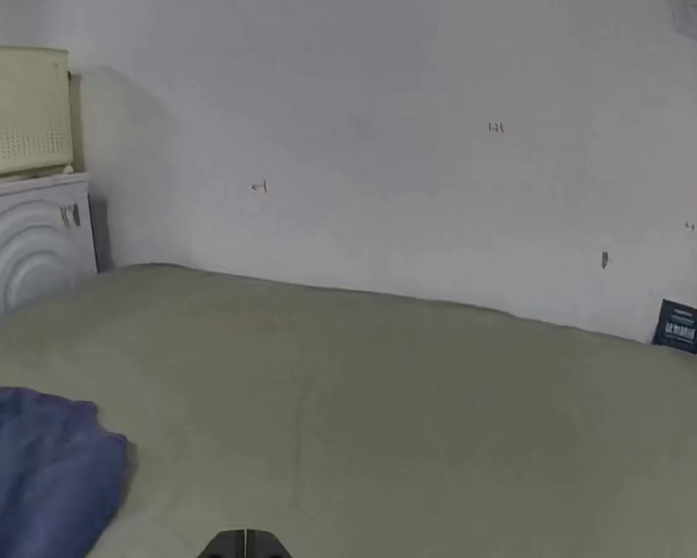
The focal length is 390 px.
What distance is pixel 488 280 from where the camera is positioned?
3.357 ft

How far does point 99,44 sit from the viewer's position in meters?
1.110

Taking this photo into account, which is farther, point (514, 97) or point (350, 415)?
point (514, 97)

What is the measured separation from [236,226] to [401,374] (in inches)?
30.65

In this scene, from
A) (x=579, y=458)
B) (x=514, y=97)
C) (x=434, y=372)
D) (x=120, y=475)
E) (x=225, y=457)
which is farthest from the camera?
(x=514, y=97)

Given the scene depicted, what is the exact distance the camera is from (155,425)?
384 mm

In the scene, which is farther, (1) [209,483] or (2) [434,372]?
(2) [434,372]

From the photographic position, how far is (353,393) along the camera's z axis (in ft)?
1.672

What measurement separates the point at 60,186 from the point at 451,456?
4.139 ft

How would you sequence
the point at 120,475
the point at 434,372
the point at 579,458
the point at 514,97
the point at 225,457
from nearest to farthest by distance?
the point at 120,475, the point at 225,457, the point at 579,458, the point at 434,372, the point at 514,97

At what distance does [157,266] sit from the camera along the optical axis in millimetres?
1146

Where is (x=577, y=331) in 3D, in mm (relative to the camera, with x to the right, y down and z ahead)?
(591, 100, 915)

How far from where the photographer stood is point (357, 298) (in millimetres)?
971

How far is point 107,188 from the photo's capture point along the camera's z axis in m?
1.236

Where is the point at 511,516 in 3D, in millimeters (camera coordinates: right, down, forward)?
(168, 209, 312)

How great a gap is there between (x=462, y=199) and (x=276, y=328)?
1.957ft

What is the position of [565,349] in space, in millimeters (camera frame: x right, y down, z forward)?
(469, 124, 767)

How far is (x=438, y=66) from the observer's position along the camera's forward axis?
3.090 ft

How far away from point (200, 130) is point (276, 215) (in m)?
0.368

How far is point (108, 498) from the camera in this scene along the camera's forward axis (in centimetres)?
26.3

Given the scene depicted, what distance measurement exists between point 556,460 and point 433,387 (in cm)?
20.5

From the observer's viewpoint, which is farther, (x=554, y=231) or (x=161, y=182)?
(x=161, y=182)

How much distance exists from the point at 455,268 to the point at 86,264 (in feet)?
3.776
